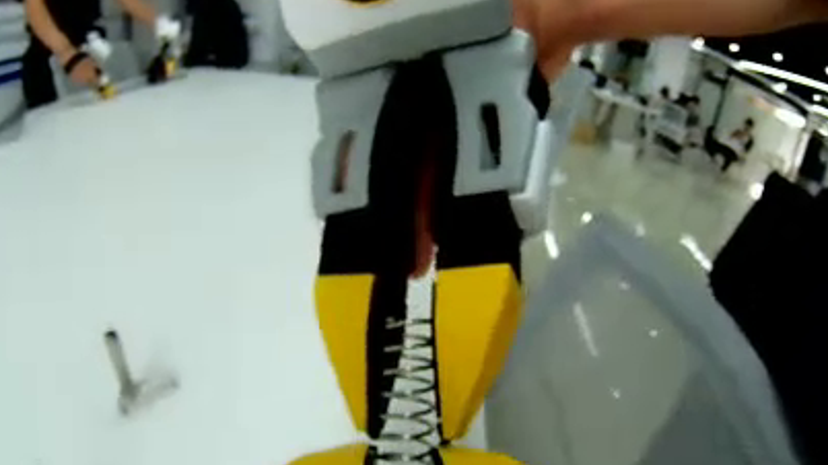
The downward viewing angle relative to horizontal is 26 degrees.
